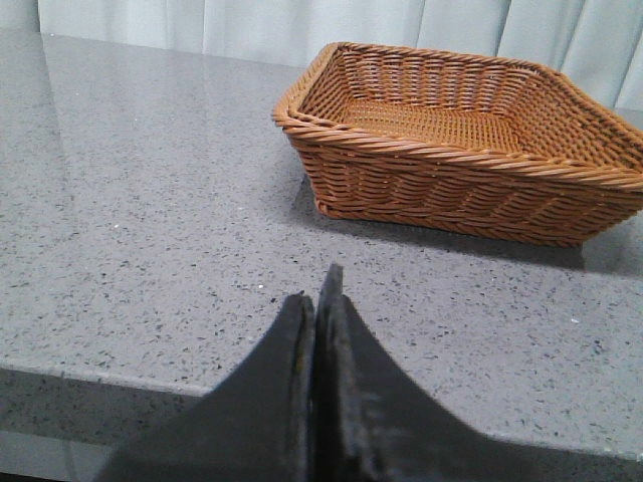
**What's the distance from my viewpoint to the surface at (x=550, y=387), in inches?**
8.2 inches

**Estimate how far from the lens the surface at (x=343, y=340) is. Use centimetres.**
9.2 centimetres

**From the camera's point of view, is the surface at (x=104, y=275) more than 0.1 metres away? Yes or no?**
yes

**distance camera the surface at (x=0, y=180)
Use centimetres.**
32.2 centimetres

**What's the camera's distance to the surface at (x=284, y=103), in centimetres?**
30.4 centimetres

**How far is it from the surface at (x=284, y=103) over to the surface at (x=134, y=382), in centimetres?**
18.2 centimetres

